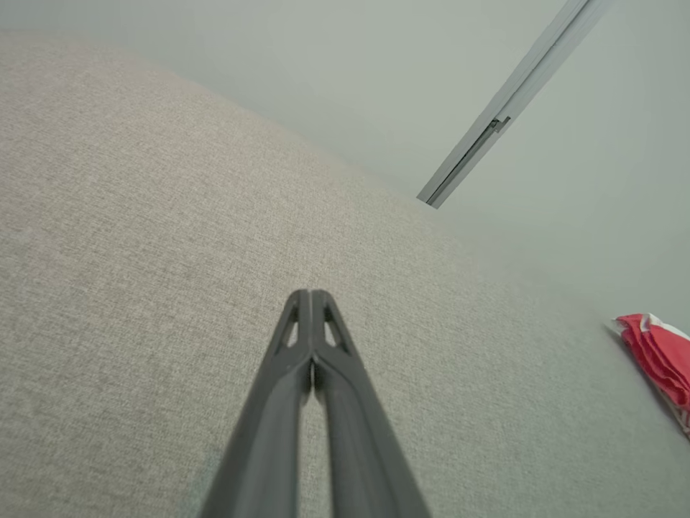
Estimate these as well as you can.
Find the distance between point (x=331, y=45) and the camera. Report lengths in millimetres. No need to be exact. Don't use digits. Six hundred seventy-two millimetres.
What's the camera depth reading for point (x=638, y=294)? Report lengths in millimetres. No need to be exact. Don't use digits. One thousand eleven millimetres.
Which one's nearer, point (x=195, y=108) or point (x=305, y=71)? Point (x=195, y=108).
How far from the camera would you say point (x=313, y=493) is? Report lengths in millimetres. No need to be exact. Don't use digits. One hundred fifty-four millimetres.
